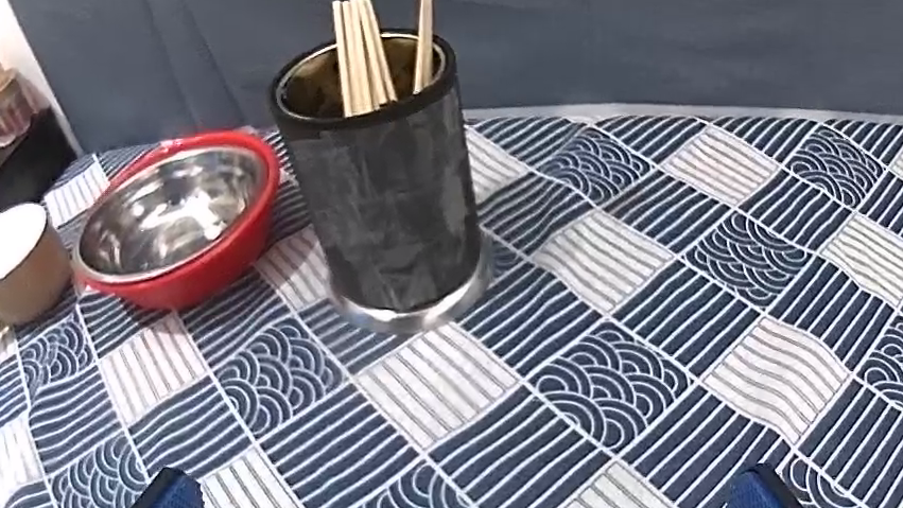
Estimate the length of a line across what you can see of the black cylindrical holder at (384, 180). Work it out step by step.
Physical size ≈ 9.6 cm
Edges: (306, 200), (469, 168)
Size in pixels = √((469 - 306)² + (200 - 168)²) = 166 px
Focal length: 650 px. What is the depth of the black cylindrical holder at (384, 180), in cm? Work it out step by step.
Depth = focal length × physical size / size in pixels = 650 × 9.6 / 166 = 37.6 cm
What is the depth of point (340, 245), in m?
0.379
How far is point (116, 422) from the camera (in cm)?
40.4
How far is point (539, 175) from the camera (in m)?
0.514
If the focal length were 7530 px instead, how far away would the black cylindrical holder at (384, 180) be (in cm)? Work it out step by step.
Depth = focal length × physical size / size in pixels = 7530 × 9.6 / 166 = 435.5 cm
